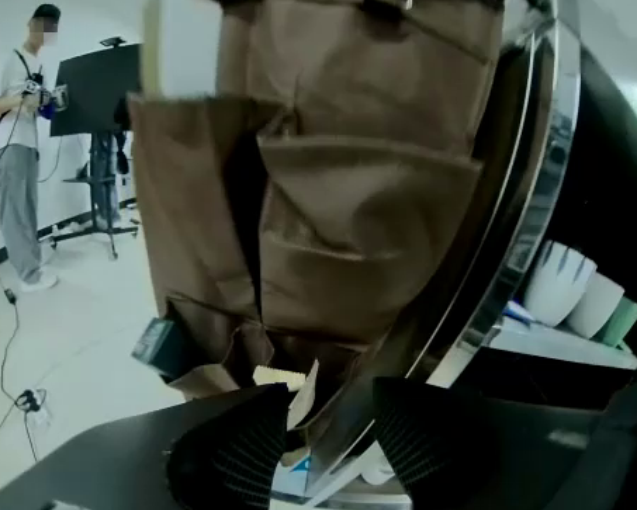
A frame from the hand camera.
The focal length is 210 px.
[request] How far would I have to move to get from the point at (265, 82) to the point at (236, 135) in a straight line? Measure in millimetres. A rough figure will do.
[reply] 57 mm
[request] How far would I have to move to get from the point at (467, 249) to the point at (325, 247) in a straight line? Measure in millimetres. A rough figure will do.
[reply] 97 mm
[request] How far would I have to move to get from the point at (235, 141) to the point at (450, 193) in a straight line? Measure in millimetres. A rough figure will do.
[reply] 96 mm
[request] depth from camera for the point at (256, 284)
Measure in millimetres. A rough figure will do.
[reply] 146 mm
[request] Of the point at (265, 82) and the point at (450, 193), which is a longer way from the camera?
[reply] the point at (265, 82)
